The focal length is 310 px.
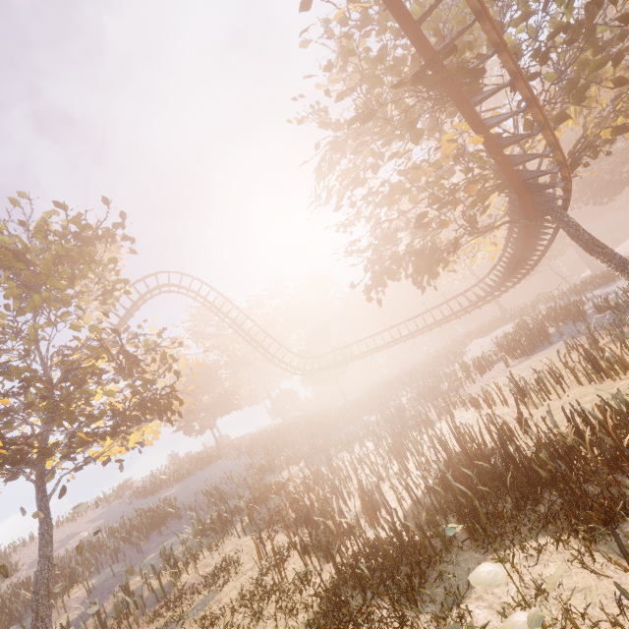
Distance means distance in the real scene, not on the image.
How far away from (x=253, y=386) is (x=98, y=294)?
4792 cm

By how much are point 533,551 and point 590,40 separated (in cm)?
1349

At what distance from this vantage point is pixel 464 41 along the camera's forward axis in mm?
12031

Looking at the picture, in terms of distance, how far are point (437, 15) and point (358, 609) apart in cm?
1919

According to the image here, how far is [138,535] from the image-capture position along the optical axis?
19.6m

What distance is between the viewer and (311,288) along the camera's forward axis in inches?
2965

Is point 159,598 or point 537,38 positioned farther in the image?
point 159,598

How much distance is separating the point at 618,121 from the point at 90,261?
982 inches

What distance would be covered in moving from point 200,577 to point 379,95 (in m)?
18.8

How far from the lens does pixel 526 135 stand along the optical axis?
31.8 feet

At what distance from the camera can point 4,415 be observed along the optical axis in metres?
10.5

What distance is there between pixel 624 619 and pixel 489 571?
2.67 meters

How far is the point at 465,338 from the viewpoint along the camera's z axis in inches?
1762

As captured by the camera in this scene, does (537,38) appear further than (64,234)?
No

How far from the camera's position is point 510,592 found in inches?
212

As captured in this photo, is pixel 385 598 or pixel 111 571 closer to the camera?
pixel 385 598

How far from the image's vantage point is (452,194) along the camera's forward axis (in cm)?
1152

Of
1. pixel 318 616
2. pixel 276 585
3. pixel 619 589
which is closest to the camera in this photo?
pixel 619 589

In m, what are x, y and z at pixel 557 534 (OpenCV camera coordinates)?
(4.64, 4.19, 6.00)

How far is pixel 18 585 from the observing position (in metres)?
18.6

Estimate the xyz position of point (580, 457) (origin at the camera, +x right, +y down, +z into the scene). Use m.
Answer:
(6.23, 3.35, 7.37)

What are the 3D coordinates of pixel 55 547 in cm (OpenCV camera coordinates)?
(-2244, 2022, 2725)

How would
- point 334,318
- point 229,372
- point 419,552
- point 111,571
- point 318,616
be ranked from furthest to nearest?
point 334,318
point 229,372
point 111,571
point 419,552
point 318,616
